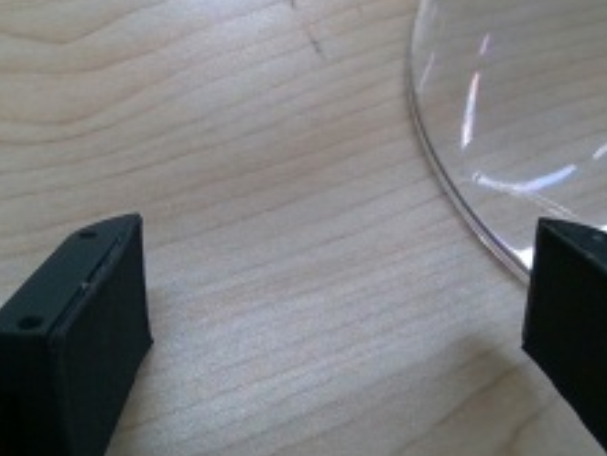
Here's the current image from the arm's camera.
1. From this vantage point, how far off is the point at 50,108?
12.9 cm
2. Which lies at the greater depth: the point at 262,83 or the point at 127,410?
the point at 262,83
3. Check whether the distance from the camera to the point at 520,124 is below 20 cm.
yes
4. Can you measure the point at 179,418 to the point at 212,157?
5.5 cm
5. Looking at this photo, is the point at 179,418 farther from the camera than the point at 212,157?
no
